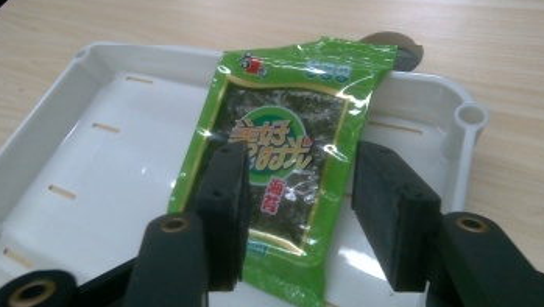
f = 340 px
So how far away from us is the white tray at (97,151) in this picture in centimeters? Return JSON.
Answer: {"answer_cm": 28.7}
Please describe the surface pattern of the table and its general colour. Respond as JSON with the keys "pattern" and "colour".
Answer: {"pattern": "wood grain", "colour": "light beige"}
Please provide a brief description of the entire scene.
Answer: A green packet with a dark central panel and printed characters lies in a shallow white tray on a light wooden surface. Two black gripper fingers extend into view from the bottom, one on either side of the packet. Part of a dark, rounded object is visible behind the far edge of the tray.
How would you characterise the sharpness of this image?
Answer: Somewhat soft and slightly blurry.
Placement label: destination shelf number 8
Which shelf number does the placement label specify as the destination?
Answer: Shelf number 8.
